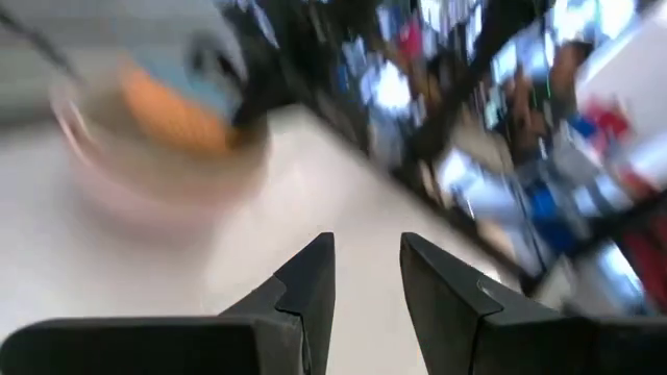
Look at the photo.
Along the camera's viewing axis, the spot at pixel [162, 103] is 31.0 centimetres out.
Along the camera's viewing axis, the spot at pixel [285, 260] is 42.6 centimetres out.
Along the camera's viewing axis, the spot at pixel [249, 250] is 40.6 centimetres out.
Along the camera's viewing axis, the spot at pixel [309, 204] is 53.4 centimetres out.
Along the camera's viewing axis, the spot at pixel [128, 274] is 30.4 centimetres out.
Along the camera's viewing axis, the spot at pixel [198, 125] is 31.0 centimetres out.
